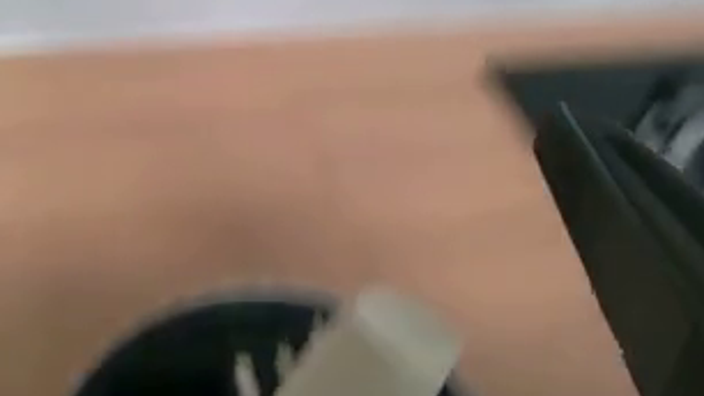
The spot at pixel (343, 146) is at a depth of 62 centimetres.
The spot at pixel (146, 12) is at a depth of 66 centimetres.
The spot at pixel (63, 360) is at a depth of 43 centimetres.
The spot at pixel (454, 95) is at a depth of 70 centimetres.
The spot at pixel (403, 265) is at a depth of 55 centimetres.
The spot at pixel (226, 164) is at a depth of 57 centimetres.
